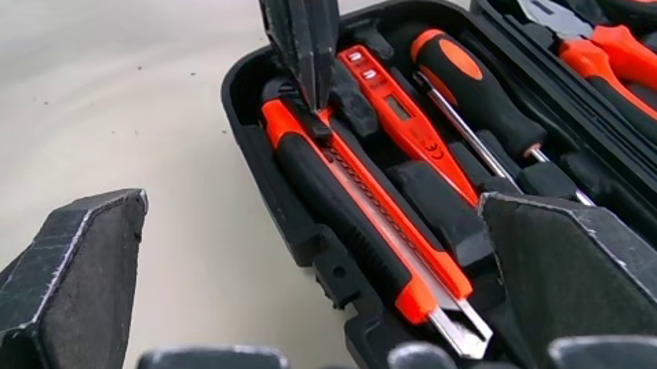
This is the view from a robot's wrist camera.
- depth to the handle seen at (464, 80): 26.0 cm
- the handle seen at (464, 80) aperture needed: 2.2 cm
